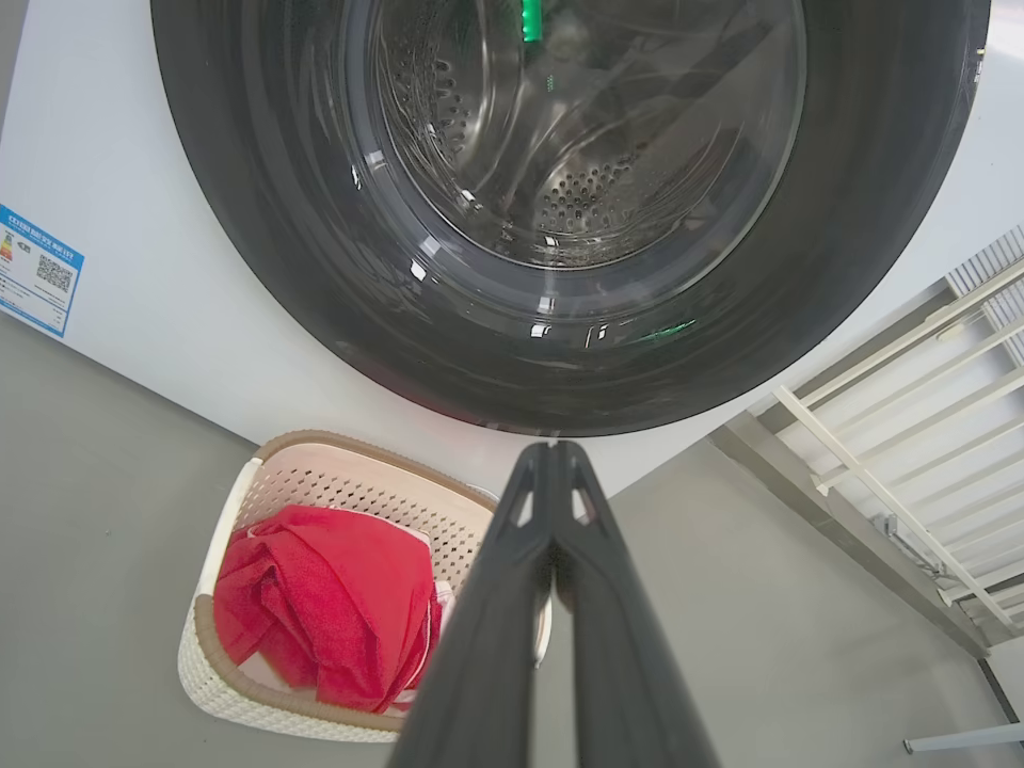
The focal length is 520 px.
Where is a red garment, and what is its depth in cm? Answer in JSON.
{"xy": [325, 595], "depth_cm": 43.7}
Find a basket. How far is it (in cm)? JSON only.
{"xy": [321, 470], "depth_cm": 48.2}
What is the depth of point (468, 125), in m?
0.377
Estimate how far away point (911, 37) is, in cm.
28.1
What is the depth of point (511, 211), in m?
0.423
